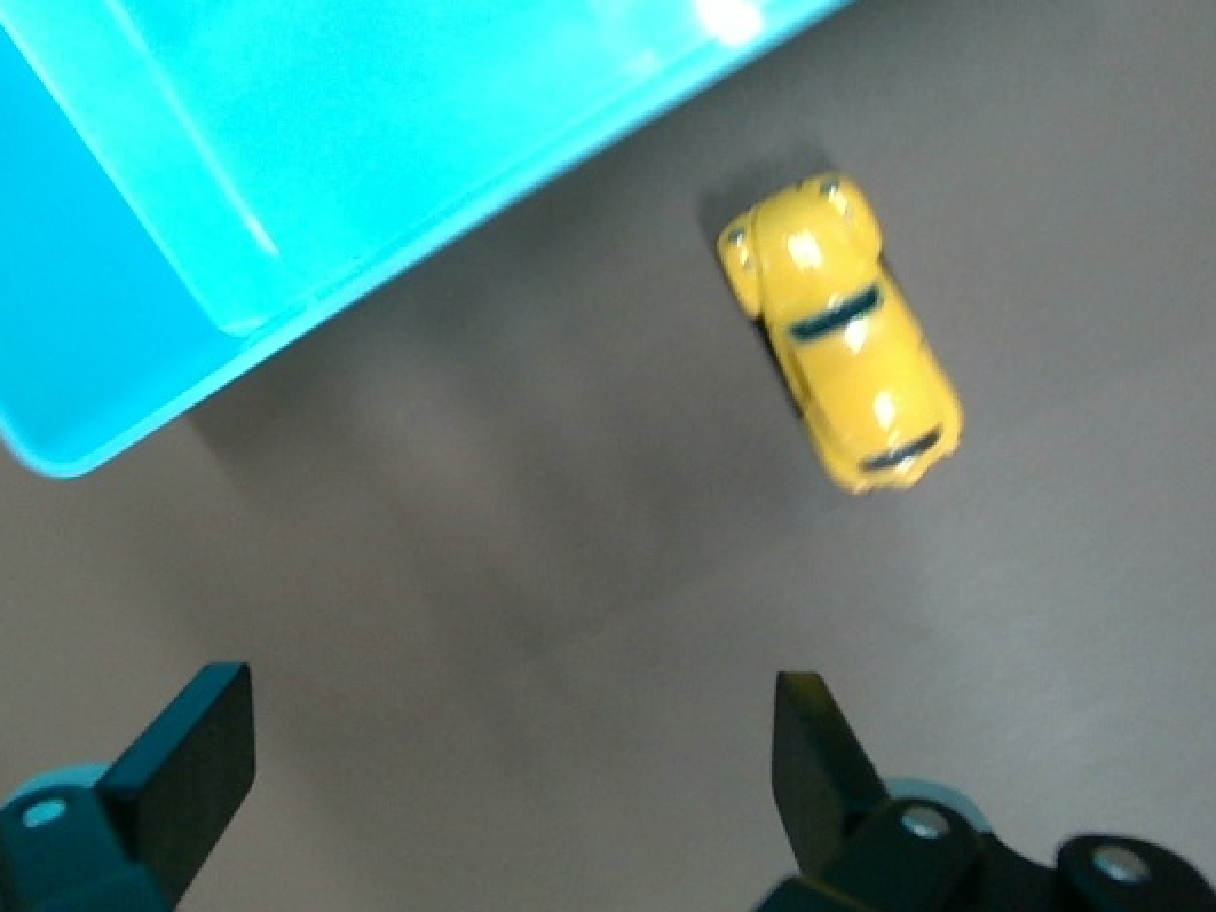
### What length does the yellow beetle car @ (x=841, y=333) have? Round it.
~0.10 m

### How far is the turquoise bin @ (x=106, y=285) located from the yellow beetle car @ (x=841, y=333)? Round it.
~0.24 m

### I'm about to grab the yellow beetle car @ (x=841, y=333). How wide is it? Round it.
~0.04 m

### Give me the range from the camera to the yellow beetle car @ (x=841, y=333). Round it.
~0.27 m

